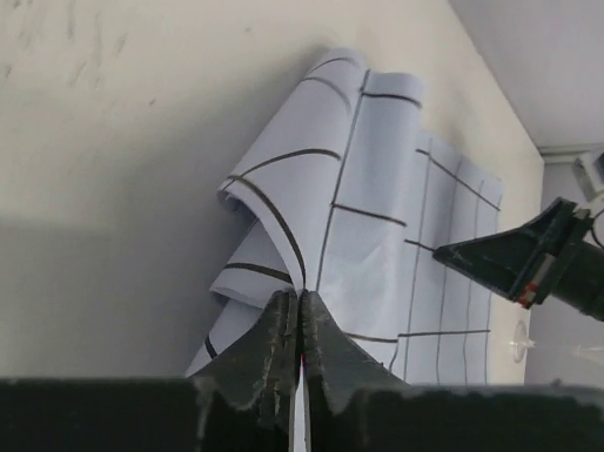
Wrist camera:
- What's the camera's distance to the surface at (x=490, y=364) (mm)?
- Approx. 617 millimetres.
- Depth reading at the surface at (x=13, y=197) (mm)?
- Approx. 162 millimetres.
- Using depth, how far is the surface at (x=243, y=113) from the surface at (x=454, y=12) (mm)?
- Approx. 346 millimetres.
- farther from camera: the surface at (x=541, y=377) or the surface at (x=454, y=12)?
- The surface at (x=541, y=377).
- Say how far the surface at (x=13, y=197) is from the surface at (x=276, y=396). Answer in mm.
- Approx. 141 millimetres.
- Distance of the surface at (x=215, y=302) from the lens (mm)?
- Approx. 236 millimetres.
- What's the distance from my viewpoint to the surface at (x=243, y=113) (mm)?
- Approx. 249 millimetres.
